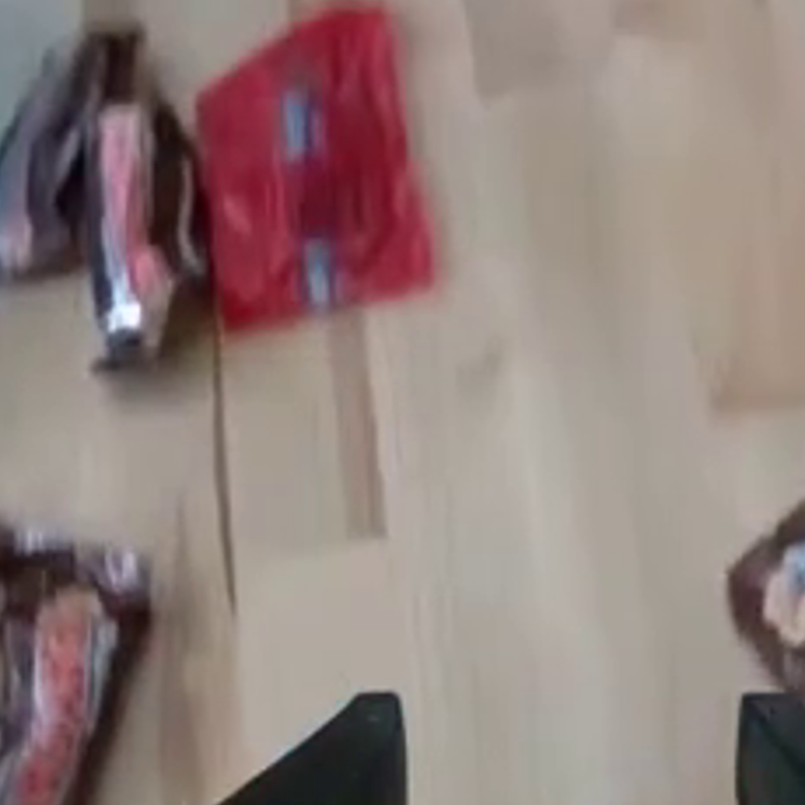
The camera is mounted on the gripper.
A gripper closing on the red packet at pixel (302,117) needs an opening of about 6.1 centimetres.
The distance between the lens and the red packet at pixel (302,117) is 34.2 centimetres.
